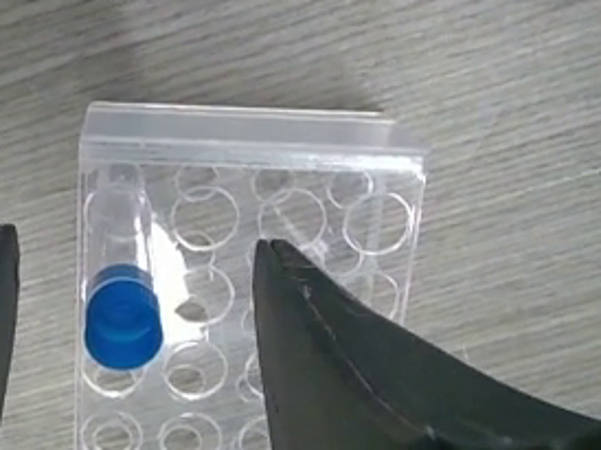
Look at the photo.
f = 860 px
Input: I'd like the distance from the camera to the point at 123,290. Give it in centimeters.
Output: 13.4
Input: What distance separates the point at 584,132 from the point at 187,31? Give it in centimeters.
Output: 10.4
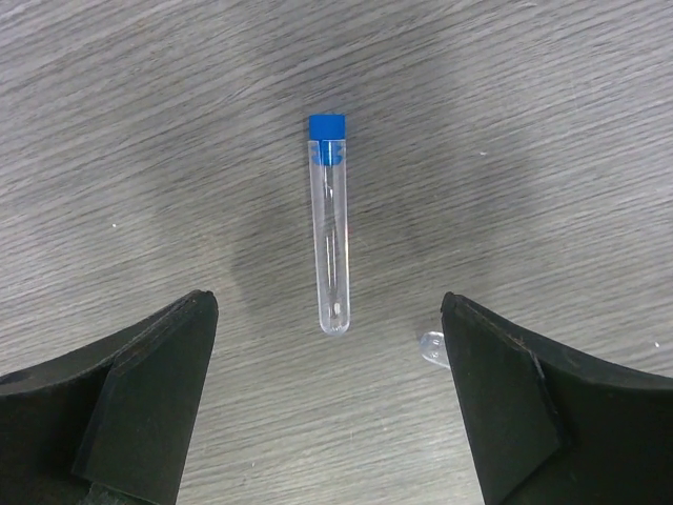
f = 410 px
Input: I'd like the distance from the camera to the point at 97,65. Give it in centimeters.
Output: 14.8
Input: What distance separates the point at 163,164 from the point at 414,181? Give it in centimeters.
Output: 9.6
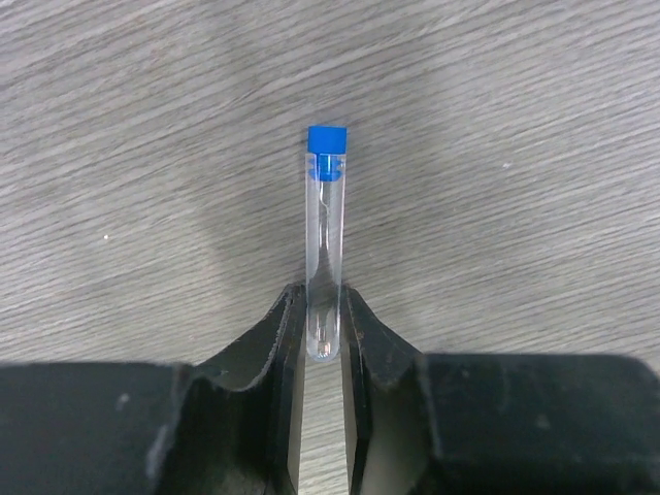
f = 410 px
Input: I'd like the distance from the camera to the point at 166,246. Give it in centimeters.
Output: 14.9
Input: What distance separates the point at 551,144 from the point at 96,327? Give it in centimeters.
Output: 18.1
